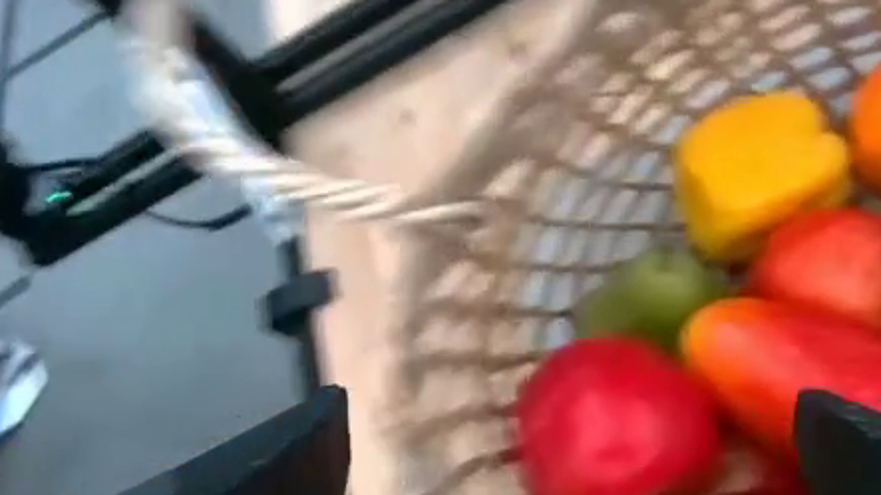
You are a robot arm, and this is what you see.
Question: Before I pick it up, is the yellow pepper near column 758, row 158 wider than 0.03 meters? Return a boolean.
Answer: true

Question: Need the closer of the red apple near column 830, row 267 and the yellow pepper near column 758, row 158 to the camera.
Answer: the red apple

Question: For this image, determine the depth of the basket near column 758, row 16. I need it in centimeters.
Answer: approx. 29 centimeters

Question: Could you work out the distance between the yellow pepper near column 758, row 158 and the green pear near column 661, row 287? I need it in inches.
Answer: approx. 3 inches

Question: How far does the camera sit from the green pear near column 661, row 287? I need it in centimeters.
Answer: approx. 27 centimeters

